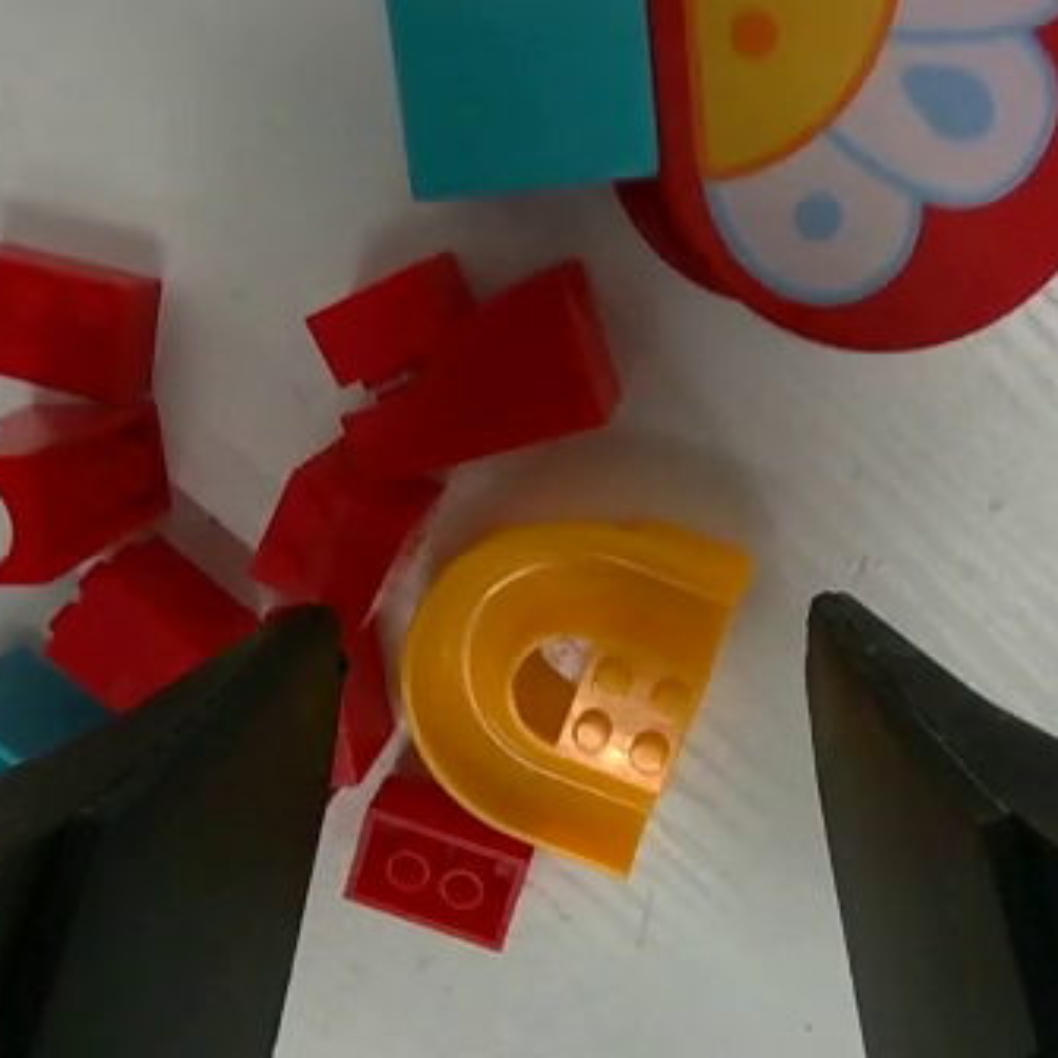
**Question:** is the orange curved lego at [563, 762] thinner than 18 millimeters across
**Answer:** no

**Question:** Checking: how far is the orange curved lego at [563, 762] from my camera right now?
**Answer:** about 163 millimeters

